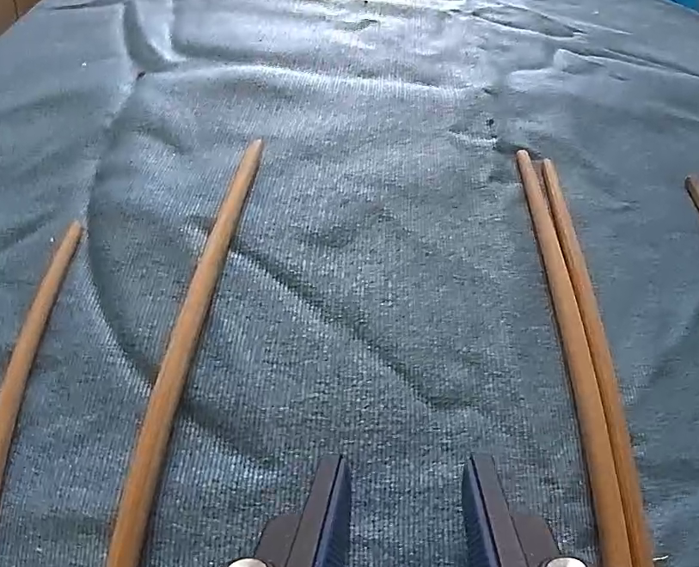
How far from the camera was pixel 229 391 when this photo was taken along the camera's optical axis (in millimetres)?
138

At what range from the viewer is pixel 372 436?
0.439 feet

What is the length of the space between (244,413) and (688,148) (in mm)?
266

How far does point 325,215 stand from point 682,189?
6.91 inches

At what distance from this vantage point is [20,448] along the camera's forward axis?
0.12m

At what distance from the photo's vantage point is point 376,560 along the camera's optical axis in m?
0.11

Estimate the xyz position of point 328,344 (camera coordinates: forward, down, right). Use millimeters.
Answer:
(150, 17, -6)

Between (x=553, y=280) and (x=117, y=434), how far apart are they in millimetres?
145

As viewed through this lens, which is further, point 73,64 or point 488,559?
point 73,64

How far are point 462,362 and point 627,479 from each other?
6.0 cm

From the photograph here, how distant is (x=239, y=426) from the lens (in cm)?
13.3

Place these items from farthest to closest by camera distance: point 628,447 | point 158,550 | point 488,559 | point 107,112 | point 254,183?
point 107,112 > point 254,183 > point 628,447 > point 158,550 > point 488,559

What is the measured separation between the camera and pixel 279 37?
262 mm

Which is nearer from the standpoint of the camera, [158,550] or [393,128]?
[158,550]

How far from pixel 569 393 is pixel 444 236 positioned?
0.07 meters

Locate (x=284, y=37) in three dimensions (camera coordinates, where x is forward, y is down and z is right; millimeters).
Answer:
(262, -133, -38)

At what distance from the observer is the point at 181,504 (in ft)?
0.39

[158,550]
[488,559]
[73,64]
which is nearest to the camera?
[488,559]

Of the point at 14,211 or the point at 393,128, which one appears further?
the point at 393,128

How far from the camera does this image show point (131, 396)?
0.441 feet

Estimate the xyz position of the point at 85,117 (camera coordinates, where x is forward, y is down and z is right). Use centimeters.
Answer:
(21.0, -7.7, -12.0)

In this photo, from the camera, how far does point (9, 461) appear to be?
118mm

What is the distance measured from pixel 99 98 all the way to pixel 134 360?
14.6cm
